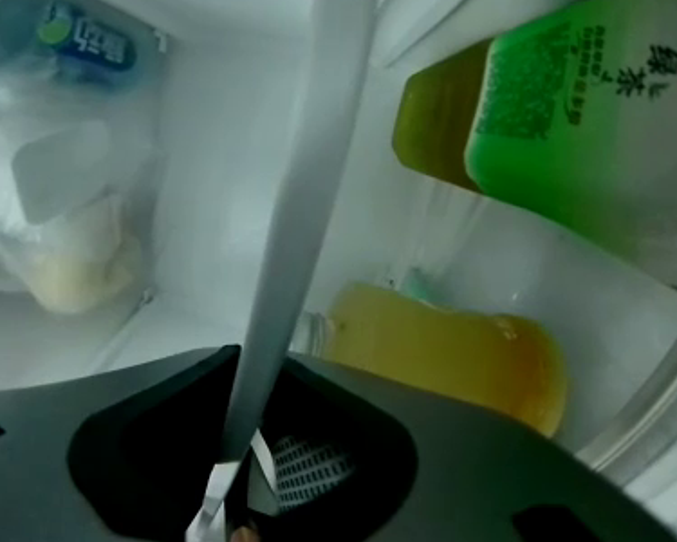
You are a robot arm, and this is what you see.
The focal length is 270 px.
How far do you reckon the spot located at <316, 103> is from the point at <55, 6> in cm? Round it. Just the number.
22
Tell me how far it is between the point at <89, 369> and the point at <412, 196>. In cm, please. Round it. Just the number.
44
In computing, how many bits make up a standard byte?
Eight bits
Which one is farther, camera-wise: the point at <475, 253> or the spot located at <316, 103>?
point at <475, 253>
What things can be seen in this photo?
There are two bottles of drink, some items in clear plastic on the left, a long pale bar, and part of a dark gripper, all against a white interior.
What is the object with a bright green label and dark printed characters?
It is a bottle holding a brownish-yellow drink.
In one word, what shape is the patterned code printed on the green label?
Square
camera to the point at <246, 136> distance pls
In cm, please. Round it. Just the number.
27
